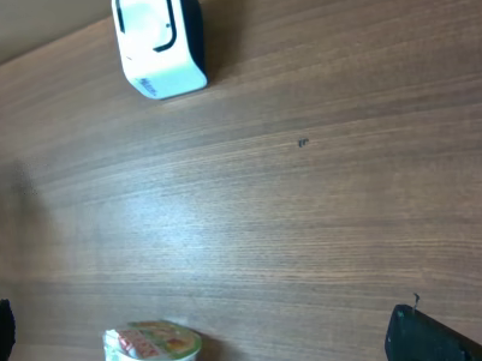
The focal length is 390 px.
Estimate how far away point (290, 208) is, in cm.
38.4
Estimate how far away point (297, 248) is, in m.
0.373
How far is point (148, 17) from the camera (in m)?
0.424
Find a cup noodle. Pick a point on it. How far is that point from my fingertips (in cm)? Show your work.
Where the fingertips would meet: at (198, 323), depth ≈ 9.5 cm
Cup noodle: at (150, 348), depth ≈ 36.6 cm
Ahead = object depth - fingertip depth = 36.6 - 9.5 = 27.1 cm
Right of the fingertips ≈ -4.6 cm
Down from the fingertips ≈ 12.4 cm
Straight-line distance = √(ahead² + right² + down²) = √(27.1² + (-4.6)² + 12.4²) = 30.2 cm
